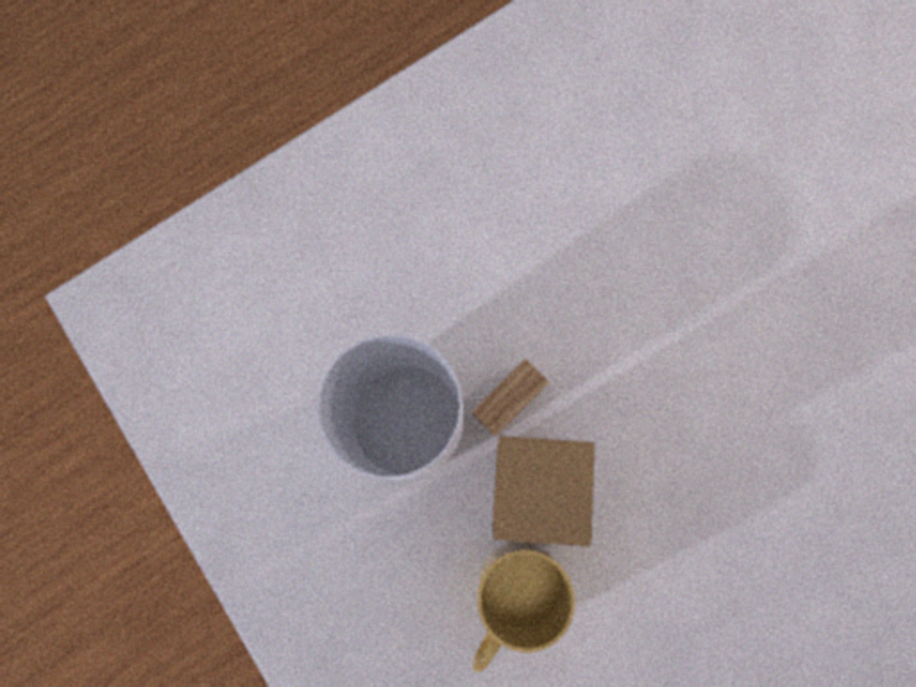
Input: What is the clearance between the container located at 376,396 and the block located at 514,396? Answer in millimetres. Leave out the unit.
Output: 8
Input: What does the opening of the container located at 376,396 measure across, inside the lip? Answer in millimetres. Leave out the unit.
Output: 112
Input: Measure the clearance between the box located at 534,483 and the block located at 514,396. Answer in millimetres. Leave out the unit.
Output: 11
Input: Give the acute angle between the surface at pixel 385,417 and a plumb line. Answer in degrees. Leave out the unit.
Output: 90
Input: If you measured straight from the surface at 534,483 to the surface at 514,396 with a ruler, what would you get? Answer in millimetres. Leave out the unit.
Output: 173
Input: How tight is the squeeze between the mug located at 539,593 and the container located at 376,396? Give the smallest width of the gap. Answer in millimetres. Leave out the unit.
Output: 91
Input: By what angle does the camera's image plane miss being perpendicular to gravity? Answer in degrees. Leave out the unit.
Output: 11
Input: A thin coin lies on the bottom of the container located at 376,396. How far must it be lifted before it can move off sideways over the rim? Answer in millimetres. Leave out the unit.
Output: 140
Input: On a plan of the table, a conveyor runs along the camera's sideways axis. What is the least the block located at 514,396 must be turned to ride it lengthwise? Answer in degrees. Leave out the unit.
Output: 45
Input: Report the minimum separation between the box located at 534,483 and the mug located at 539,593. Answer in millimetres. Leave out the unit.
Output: 10
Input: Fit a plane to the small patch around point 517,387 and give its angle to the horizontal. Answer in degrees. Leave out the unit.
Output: 0
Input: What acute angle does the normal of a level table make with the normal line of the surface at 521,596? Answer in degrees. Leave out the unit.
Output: 0
